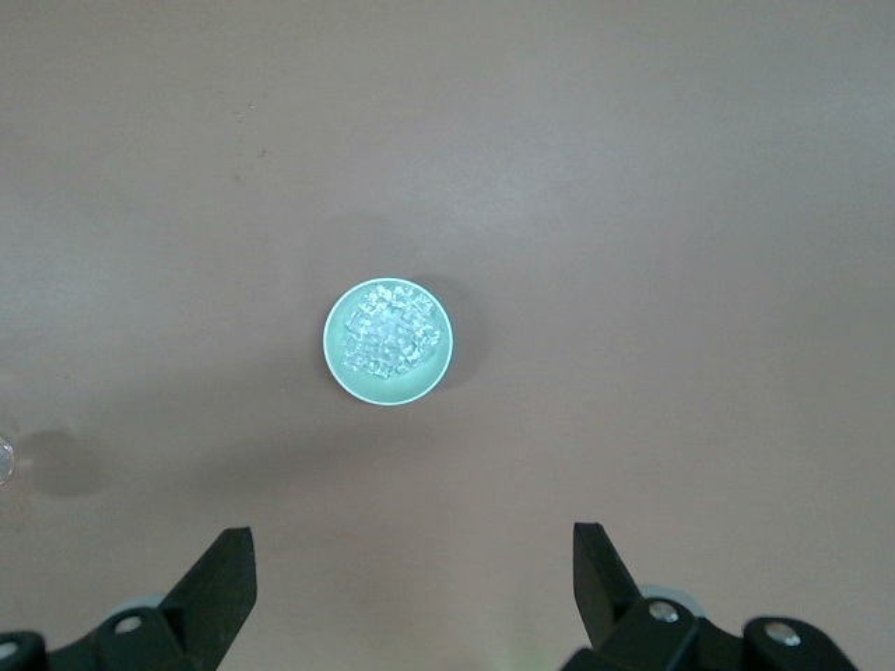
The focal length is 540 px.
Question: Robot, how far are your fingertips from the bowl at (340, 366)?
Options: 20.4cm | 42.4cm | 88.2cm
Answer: 42.4cm

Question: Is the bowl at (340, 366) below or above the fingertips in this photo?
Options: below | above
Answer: above

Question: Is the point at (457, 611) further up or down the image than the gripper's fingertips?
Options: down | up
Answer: down

